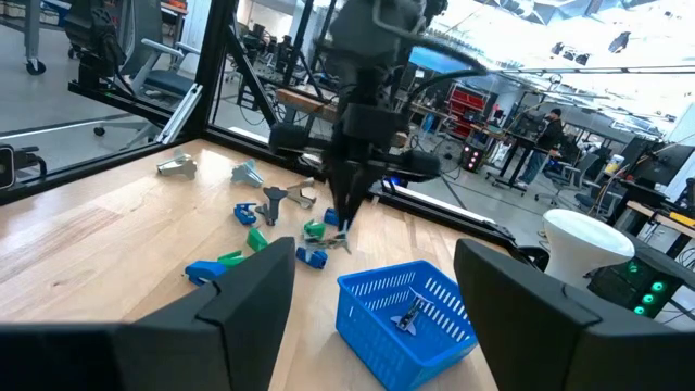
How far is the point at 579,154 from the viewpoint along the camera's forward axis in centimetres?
436.0

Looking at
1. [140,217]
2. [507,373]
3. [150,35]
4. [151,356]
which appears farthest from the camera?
[150,35]

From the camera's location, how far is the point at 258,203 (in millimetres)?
565

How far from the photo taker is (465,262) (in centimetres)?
9.9

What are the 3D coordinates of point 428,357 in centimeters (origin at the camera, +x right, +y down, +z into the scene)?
(8.6, 16.9, 36.7)

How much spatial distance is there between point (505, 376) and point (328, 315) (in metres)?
0.315

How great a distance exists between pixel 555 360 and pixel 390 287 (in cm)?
34.1

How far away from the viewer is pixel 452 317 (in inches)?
15.57

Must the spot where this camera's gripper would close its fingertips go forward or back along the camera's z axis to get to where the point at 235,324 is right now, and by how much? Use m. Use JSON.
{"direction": "back", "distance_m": 0.046}

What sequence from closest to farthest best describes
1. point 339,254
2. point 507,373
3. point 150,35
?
point 507,373 < point 339,254 < point 150,35

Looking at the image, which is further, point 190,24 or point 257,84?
point 190,24

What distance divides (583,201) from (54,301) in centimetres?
477.2

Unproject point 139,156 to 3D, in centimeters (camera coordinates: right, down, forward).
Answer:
(-34.2, -6.4, 58.1)

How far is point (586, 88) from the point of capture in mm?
4304

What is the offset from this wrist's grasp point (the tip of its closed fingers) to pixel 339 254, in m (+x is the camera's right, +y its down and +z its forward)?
(-0.021, 0.066, 0.397)

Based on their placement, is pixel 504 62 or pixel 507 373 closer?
pixel 507 373

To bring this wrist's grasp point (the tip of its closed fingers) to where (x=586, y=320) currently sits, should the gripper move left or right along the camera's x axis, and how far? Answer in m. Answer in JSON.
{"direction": "right", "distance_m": 0.030}

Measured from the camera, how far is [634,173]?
11.141ft

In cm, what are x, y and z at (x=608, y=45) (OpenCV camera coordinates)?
(313.0, -179.8, 416.5)

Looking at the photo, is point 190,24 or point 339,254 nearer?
point 339,254

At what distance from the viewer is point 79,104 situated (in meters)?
2.951

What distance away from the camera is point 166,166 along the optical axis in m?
0.543

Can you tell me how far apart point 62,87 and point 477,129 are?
4.528 m

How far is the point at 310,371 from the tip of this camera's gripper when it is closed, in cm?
24.6

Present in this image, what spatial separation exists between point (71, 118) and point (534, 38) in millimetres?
4879

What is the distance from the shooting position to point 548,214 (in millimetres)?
417

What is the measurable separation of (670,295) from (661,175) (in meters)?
1.247
